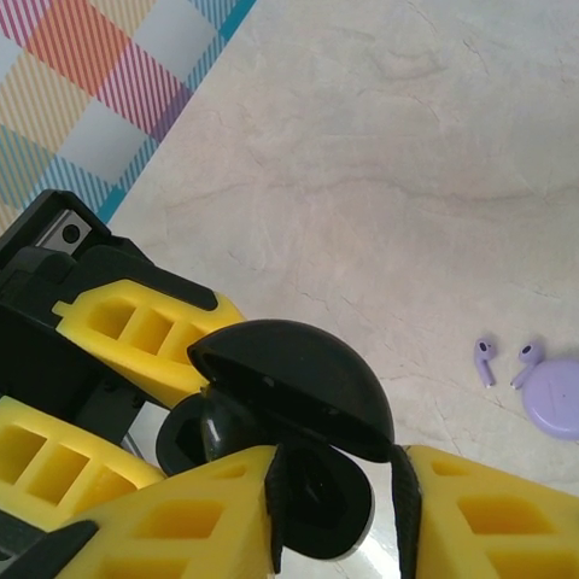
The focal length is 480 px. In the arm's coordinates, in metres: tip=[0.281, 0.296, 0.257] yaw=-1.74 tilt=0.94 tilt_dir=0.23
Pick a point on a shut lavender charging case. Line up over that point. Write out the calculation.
Shut lavender charging case: at (567, 396)
Where the gripper would land: (344, 470)
Offset right in the image ≈ 0.034 m
Offset up in the image ≈ 0.044 m
Image right, in the arm's axes = (cos(yaw), sin(yaw)) = (cos(-1.74), sin(-1.74)) = (-0.168, -0.986)
Image up, in the arm's axes = (-sin(yaw), cos(yaw)) = (0.986, -0.168)
Move = offset right × image right + offset up × image up = 0.034 × (-0.168, -0.986) + 0.044 × (0.986, -0.168) = (0.038, -0.041) m
Target = tip + move = (0.281, 0.296) + (0.038, -0.041) = (0.319, 0.255) m
Distance to move = √(0.038² + (-0.041)²) = 0.056 m
Lined up before the move (within 0.02 m)? 0.056 ≥ 0.02, so no
